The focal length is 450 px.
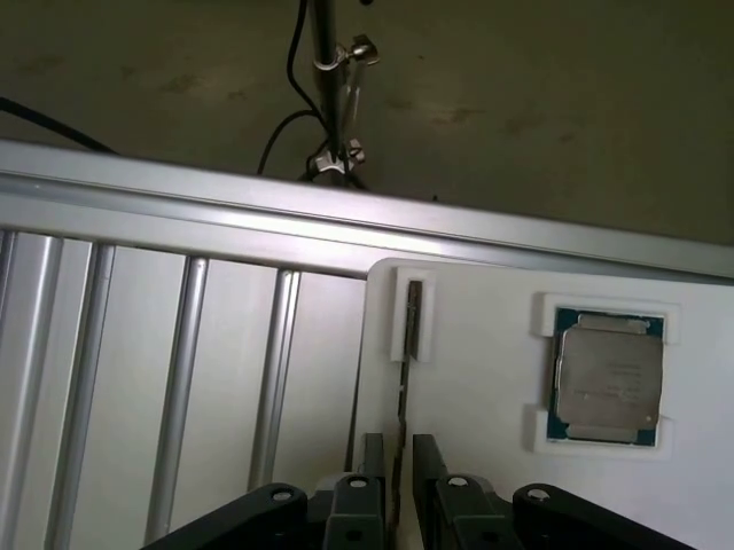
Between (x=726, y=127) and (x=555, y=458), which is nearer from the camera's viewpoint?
(x=555, y=458)

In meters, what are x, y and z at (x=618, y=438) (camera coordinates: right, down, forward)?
(0.102, 0.064, 0.180)

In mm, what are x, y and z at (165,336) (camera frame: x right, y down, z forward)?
(-85, 24, 191)

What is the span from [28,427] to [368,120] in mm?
1013

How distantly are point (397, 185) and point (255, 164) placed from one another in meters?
0.336

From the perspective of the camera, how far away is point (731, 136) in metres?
1.134

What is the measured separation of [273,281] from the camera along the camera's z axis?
0.639ft

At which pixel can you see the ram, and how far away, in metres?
[403, 390], 0.182 metres

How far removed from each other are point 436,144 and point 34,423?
102.9cm

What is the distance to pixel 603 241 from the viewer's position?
0.666 ft

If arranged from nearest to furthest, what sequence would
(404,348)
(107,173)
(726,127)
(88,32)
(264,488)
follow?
(264,488) < (404,348) < (107,173) < (88,32) < (726,127)

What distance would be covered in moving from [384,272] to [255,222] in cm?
6.0

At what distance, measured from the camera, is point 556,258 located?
0.202 m

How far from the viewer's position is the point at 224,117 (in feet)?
3.458

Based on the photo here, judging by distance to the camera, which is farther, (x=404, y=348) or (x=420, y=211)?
(x=420, y=211)

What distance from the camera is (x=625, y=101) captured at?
1129 mm

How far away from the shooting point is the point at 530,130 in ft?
3.630

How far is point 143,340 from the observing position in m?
0.190
